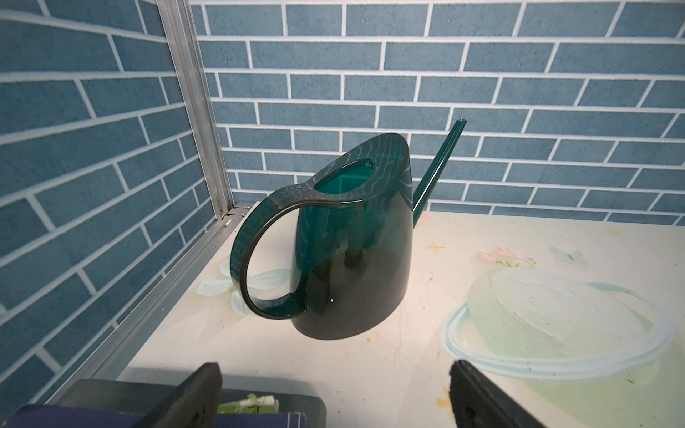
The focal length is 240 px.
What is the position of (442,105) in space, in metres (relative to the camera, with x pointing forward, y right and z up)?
(0.396, 0.177, 0.192)

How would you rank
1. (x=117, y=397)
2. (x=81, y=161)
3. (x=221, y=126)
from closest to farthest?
1. (x=117, y=397)
2. (x=81, y=161)
3. (x=221, y=126)

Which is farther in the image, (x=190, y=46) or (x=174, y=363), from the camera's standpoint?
(x=190, y=46)

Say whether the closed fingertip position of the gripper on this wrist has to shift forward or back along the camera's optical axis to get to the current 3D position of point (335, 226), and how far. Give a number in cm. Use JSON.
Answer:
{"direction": "forward", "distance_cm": 10.2}

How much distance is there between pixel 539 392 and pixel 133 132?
0.518m

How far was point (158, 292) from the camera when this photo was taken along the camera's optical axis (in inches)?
13.72

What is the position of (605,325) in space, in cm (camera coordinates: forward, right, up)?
(26.0, 29.4, -9.7)

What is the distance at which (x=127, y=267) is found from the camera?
316 mm

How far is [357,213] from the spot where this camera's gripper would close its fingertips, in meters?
0.117

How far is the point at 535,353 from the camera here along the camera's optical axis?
0.767 feet

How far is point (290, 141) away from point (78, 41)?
0.275 m

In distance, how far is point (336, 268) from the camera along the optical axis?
0.693 feet

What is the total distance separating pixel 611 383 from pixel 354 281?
0.797 feet

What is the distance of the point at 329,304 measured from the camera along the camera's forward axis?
22.5 centimetres

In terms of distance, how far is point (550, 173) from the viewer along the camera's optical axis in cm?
42.9

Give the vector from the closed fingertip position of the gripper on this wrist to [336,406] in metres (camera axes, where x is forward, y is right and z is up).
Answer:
(0.102, 0.001, -0.085)

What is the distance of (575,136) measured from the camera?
39.5cm

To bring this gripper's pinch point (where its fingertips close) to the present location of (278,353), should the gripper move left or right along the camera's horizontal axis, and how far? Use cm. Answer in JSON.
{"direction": "left", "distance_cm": 5.5}

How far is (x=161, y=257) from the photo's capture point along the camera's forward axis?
37.3 cm

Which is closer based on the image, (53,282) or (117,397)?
(117,397)

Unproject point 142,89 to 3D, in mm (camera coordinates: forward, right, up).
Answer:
(327, -261, 179)

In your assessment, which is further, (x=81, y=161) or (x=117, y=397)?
(x=81, y=161)

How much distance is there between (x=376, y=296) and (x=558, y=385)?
0.563ft

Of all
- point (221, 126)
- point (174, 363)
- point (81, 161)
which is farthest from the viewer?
point (221, 126)

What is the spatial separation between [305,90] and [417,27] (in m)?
0.188

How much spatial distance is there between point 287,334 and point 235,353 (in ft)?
0.166

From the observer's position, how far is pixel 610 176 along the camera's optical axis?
1.388 feet
